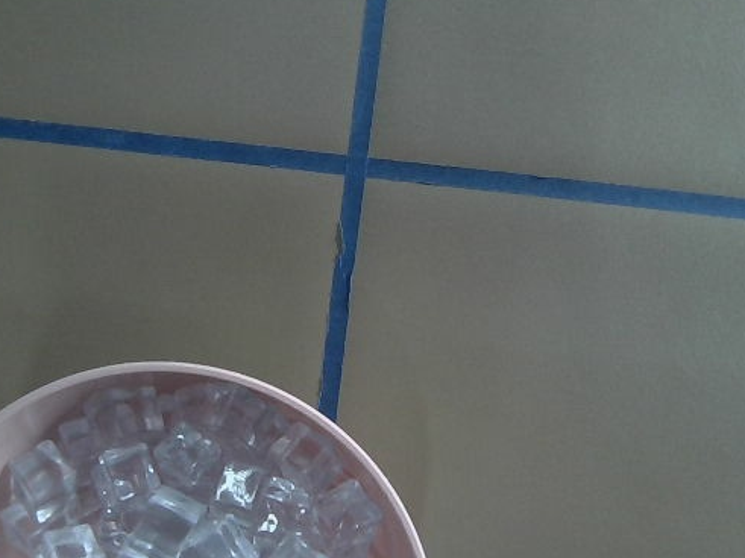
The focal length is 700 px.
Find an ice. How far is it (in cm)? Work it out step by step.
Pixel: (44, 479)
Edges: (23, 453), (62, 508)
Span in the image = sqrt((62 - 23)^2 + (508 - 453)^2) = 67 px
True span ≈ 2.8 cm
Distance from the camera = focal length * true span / span in the image = 700 * 2.8 / 67 = 29.3 cm
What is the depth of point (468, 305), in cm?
34.8
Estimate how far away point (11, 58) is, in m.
0.352
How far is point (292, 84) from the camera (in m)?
0.349
